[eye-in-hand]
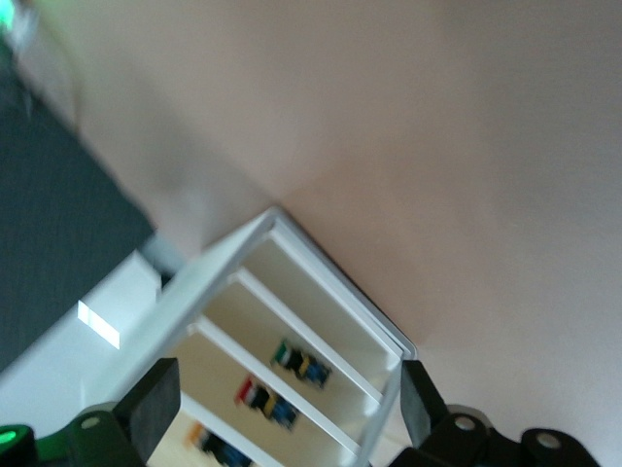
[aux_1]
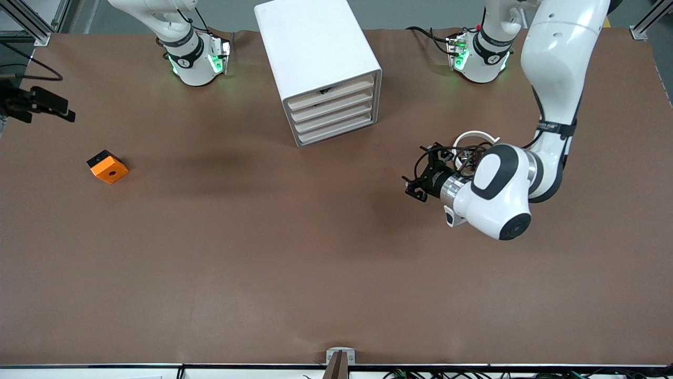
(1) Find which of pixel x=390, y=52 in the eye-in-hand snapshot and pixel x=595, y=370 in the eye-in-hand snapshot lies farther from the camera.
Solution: Pixel x=595, y=370 in the eye-in-hand snapshot.
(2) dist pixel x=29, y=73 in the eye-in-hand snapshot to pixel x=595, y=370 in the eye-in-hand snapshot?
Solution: 32 in.
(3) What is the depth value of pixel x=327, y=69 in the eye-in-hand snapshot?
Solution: 11 in.
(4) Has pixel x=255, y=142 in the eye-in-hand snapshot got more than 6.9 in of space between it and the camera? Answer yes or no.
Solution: Yes.
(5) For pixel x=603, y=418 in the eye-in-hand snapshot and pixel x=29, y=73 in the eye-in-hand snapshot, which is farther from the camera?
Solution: Pixel x=29, y=73 in the eye-in-hand snapshot.
